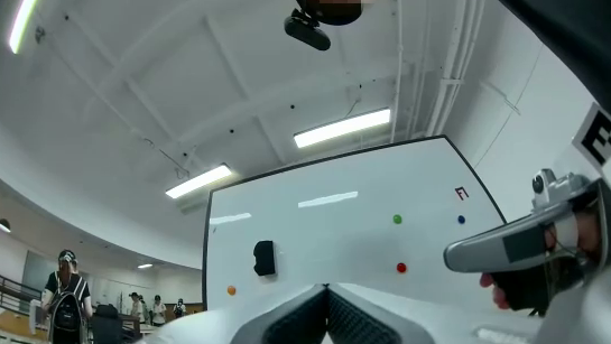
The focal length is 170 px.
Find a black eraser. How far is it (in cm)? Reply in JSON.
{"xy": [262, 258], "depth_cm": 49.6}
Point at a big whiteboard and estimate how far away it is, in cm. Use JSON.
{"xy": [339, 233], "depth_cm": 54.4}
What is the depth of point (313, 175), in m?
0.683
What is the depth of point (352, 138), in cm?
300.7
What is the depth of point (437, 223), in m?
0.511
